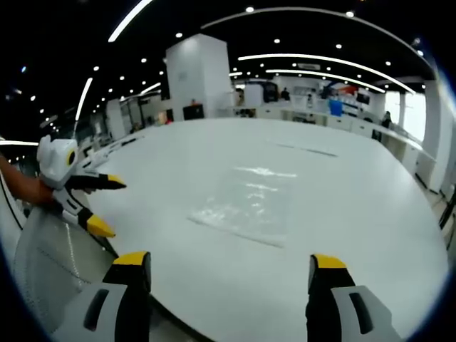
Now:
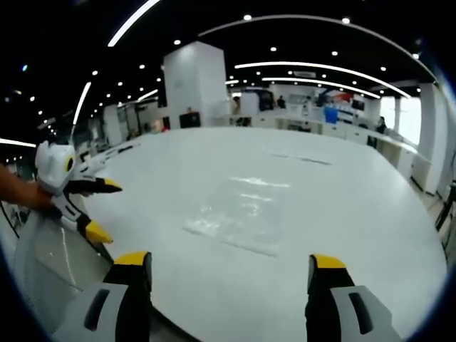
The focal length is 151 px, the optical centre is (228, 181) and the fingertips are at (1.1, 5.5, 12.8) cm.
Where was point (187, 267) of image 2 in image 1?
[191, 259]
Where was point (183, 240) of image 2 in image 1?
[187, 231]
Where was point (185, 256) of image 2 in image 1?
[189, 248]
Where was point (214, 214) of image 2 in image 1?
[220, 204]
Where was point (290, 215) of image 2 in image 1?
[296, 205]
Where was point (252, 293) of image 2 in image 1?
[257, 285]
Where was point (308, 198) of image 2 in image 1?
[314, 189]
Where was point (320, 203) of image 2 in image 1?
[327, 194]
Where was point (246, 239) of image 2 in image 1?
[252, 230]
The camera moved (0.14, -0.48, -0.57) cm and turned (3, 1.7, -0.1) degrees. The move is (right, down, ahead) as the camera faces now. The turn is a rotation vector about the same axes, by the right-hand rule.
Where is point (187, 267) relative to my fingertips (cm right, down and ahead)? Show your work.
Match in image 1: (191, 259)
Lens distortion: too large to triangulate
Depth ≈ 18.5 cm
Right of the camera ≈ -5.8 cm
Down from the camera ≈ 12.3 cm
From the fingertips = (right, down, depth) − fingertips = (-5.8, 12.3, 18.5) − (1.1, 5.5, 12.8) = (-6.9, 6.8, 5.7) cm
Between the fingers? no
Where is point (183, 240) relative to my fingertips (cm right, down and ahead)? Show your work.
Match in image 1: (187, 231)
Lens distortion: small
Corrected for the turn = (187, 231) rotated by (-3, -1.7, 0.1) degrees = (181, 240)
Shift in x = 181 − 183 = -2 px, too small to triangulate
Depth ≈ 23.1 cm
Right of the camera ≈ -7.5 cm
Down from the camera ≈ 9.9 cm
From the fingertips = (right, down, depth) − fingertips = (-7.5, 9.9, 23.1) − (1.1, 5.5, 12.8) = (-8.6, 4.4, 10.3) cm
Between the fingers? no
